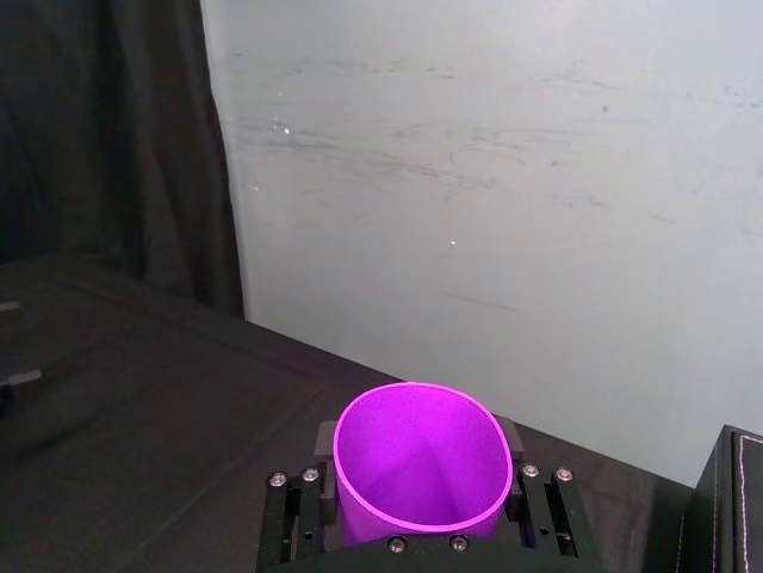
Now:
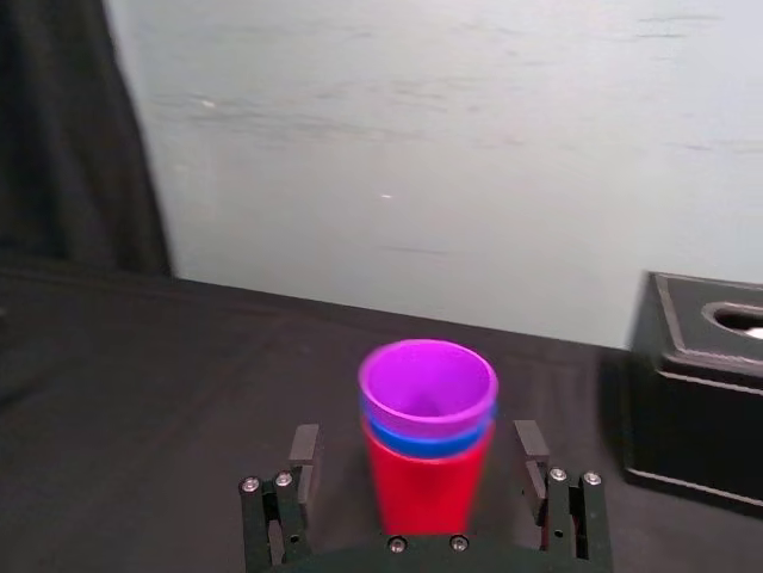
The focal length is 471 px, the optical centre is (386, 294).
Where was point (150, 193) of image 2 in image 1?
[226, 212]
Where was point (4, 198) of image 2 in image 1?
[95, 211]
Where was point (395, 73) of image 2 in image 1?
[474, 119]
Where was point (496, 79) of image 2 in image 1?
[584, 135]
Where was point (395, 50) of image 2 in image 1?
[476, 95]
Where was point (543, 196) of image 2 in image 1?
[624, 265]
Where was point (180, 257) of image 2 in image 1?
[248, 272]
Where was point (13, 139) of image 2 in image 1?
[108, 157]
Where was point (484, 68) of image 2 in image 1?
[572, 122]
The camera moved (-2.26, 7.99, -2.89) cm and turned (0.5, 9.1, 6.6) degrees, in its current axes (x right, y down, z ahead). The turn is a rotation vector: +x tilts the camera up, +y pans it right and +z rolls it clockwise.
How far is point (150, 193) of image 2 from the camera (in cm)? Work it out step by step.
In image 1: (226, 212)
Lens distortion: small
Corrected for the turn = (226, 212) rotated by (-0.5, -9.1, -6.6) degrees = (128, 235)
Shift in y = 235 - 193 = 42 px
Pixels from centre = 235 - 294 = -59 px
Depth = (focal length × move down - pixels from centre × move ahead) / shift = (471 × 7.99 - (-59) × (-2.89)) / 42 = (3763.29 - 170.51) / 42 = 3592.78 / 42 = 85.5 cm
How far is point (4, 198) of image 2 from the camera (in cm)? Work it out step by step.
In image 1: (95, 211)
Lens distortion: small
Corrected for the turn = (95, 211) rotated by (-0.5, -9.1, -6.6) degrees = (-29, 248)
Shift in y = 248 - 198 = 50 px
Pixels from centre = 248 - 294 = -46 px
Depth = (focal length × move down - pixels from centre × move ahead) / shift = (471 × 7.99 - (-46) × (-2.89)) / 50 = (3763.29 - 132.94) / 50 = 3630.35 / 50 = 72.6 cm
